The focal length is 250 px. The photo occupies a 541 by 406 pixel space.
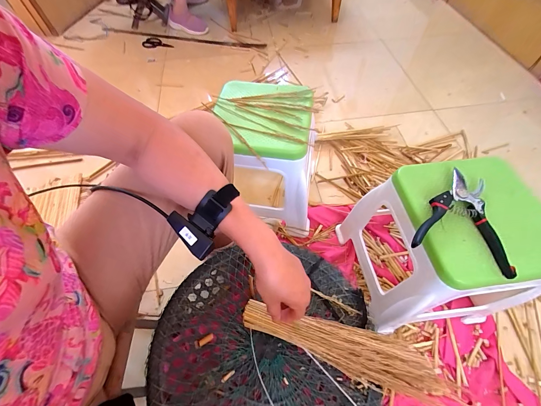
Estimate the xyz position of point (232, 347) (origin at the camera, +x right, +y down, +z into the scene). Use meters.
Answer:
(-0.063, 0.239, 0.416)

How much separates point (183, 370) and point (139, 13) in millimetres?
1836

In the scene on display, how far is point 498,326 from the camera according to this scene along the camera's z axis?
62.9cm

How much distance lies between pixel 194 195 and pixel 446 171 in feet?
1.52

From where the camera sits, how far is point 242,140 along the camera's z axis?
547 mm

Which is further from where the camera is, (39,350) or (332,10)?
(332,10)

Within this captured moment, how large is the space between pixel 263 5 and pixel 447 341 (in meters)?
2.13

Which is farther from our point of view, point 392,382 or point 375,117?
point 375,117

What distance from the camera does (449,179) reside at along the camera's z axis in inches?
18.23

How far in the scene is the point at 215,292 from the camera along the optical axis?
0.46 meters

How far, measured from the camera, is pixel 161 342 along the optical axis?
16.00 inches

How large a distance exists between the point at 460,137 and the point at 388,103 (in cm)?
30.3

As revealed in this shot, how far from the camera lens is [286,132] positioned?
0.56 metres

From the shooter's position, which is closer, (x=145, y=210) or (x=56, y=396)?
(x=56, y=396)

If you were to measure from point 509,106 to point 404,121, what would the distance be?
44.6 centimetres

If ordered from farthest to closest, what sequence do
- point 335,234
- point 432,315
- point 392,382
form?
1. point 335,234
2. point 432,315
3. point 392,382

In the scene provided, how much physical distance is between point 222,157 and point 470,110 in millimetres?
1179

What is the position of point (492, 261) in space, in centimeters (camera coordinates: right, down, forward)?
(34.9, 9.1, 39.3)

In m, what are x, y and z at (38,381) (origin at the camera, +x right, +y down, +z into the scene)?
(-0.215, 0.165, 0.232)

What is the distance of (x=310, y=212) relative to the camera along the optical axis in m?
0.81

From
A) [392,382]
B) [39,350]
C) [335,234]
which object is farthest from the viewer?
[335,234]

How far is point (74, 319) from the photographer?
30.2 centimetres

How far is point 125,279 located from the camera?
381 millimetres
